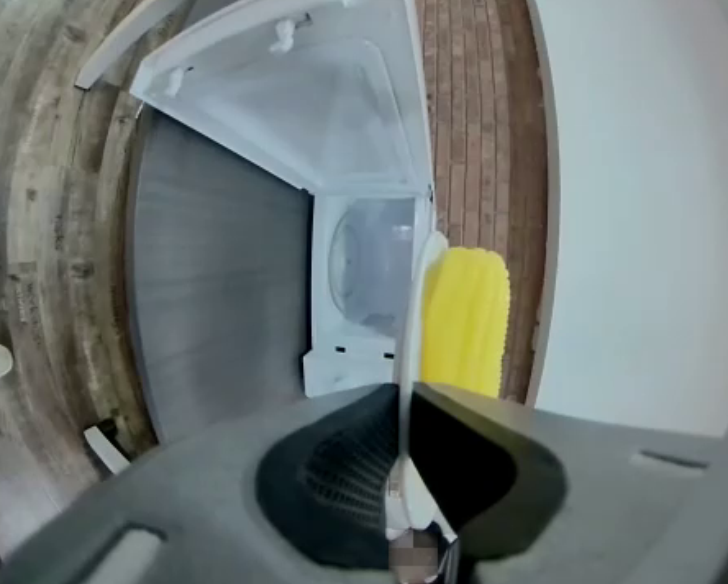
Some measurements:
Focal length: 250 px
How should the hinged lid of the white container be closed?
Swing it down gently on its hinge, keeping the gripper clear of the edges.
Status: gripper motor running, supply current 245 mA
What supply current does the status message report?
245 mA
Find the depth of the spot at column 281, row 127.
Approximately 23.0 cm
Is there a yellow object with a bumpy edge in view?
Yes, there is a yellow object with a bumpy edge.
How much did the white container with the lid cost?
Can't tell from the photo.
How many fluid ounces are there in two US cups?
16 fluid ounces
